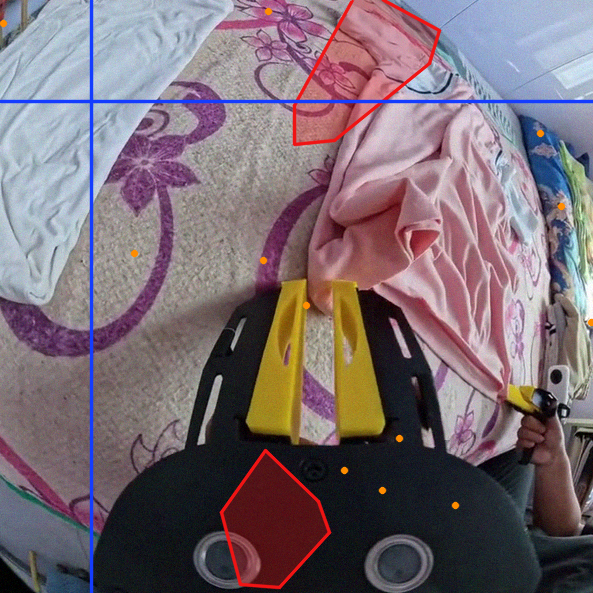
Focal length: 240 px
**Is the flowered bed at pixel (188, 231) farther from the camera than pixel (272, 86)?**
no

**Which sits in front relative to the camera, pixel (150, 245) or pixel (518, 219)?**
pixel (150, 245)

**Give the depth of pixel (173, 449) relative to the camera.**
0.131 m

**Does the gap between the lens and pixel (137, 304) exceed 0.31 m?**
no

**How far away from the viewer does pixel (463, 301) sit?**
0.267 m

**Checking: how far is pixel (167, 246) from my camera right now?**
0.141 m

